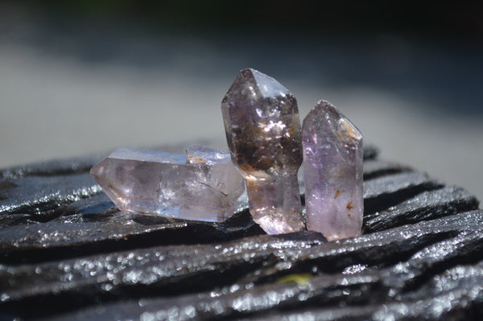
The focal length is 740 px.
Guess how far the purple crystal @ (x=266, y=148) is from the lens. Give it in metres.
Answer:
0.151
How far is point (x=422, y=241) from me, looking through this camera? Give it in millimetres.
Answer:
150
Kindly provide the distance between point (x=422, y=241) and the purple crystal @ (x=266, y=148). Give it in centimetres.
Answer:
3.7
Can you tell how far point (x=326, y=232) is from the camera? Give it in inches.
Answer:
6.1
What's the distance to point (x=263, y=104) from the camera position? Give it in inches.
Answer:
5.9
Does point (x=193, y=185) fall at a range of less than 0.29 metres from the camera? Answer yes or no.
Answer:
yes
